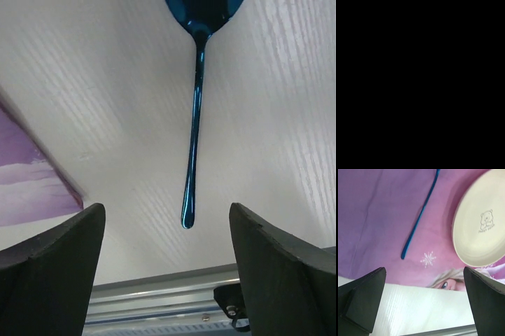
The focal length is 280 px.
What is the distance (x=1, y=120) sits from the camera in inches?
7.02

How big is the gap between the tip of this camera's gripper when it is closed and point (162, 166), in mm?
55

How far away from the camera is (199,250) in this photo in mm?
267

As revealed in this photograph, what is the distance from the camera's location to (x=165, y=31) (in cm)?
13.9

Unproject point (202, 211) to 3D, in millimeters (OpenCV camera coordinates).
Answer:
(29, 37, 229)

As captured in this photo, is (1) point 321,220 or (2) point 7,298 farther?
(1) point 321,220

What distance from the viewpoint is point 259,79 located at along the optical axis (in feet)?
0.496

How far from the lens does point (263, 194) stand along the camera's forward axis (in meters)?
0.210

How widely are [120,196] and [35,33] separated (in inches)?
4.97

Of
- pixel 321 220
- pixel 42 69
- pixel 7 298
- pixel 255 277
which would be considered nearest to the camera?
pixel 7 298

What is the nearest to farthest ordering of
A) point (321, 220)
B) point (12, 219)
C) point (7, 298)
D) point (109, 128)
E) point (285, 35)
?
point (7, 298) < point (285, 35) < point (109, 128) < point (321, 220) < point (12, 219)

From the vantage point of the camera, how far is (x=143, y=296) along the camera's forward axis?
1.120ft

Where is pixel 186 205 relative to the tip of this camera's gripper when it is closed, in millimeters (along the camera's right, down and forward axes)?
(15, 10, 74)

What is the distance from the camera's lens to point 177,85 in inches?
6.21

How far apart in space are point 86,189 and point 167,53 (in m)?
0.126

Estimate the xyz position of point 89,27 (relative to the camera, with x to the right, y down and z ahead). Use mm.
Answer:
(-40, -72, 141)

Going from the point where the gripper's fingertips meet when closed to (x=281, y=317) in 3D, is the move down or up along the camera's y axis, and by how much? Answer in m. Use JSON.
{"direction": "down", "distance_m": 0.024}

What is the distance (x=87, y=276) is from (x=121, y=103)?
10.0 cm

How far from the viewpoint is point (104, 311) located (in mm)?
380

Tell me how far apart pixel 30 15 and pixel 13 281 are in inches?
5.22

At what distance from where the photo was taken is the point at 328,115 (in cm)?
16.2

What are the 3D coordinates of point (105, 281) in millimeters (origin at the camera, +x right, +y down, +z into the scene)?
(-74, 134, 323)

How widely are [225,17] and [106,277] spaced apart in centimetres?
29.2

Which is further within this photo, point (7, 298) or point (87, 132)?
point (87, 132)

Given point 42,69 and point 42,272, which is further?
point 42,69

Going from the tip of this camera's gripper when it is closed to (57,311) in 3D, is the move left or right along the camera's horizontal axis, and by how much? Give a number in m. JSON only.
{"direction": "left", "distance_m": 0.035}

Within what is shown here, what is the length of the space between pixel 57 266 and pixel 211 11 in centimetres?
12.5
